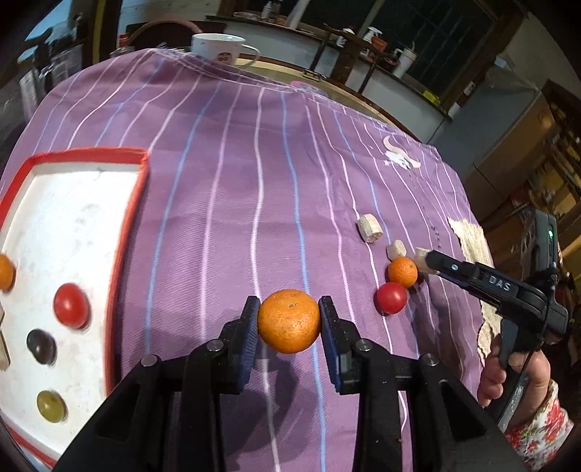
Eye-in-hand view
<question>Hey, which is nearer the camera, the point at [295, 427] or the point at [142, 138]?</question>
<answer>The point at [295, 427].</answer>
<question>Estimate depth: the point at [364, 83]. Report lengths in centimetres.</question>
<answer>112.8 cm.</answer>
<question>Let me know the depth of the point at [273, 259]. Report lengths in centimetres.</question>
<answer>19.6 cm.</answer>
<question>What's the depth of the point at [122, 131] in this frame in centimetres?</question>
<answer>18.7 cm.</answer>
